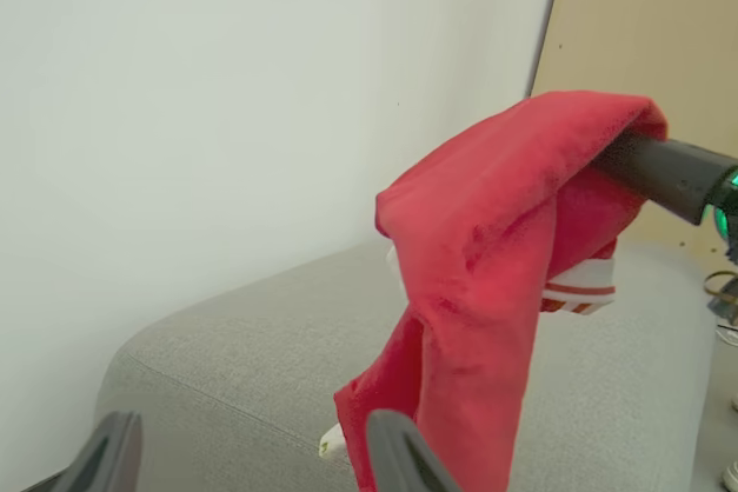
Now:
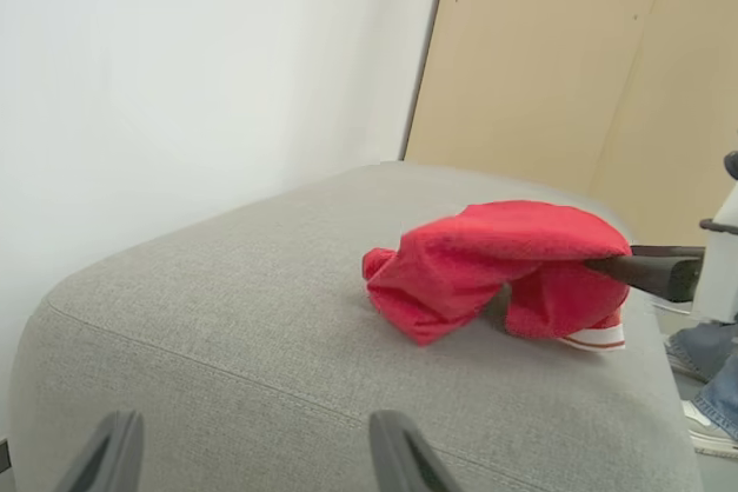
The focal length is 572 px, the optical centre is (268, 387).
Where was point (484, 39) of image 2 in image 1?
[585, 83]
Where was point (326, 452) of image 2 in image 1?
[316, 485]
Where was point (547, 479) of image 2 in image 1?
out of view
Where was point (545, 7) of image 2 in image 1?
[650, 50]
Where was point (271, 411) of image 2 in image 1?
[277, 448]
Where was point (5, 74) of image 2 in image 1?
[110, 163]
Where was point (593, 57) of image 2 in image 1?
[703, 98]
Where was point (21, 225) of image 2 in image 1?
[119, 279]
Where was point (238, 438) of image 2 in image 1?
[251, 468]
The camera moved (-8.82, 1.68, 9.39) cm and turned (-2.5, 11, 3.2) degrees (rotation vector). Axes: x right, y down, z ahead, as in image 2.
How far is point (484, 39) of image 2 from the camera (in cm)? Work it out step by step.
In image 1: (585, 83)
Lens distortion: too large to triangulate
Depth ≈ 173.0 cm
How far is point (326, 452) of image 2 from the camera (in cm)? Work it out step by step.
In image 1: (316, 485)
Lens distortion: small
Corrected for the turn = (316, 485) rotated by (2.5, -11, -3.2) degrees = (211, 460)
Parallax in x = 211 - 326 = -115 px
Pixels from centre = 211 - 268 = -57 px
Depth = (focal length · move right - pixels from centre · move ahead) / parallax = (572 · (-8.82) - (-57) · 9.39) / (-115) = (-5045.04 - (-535.23)) / (-115) = -4509.81 / (-115) = 39.2 cm
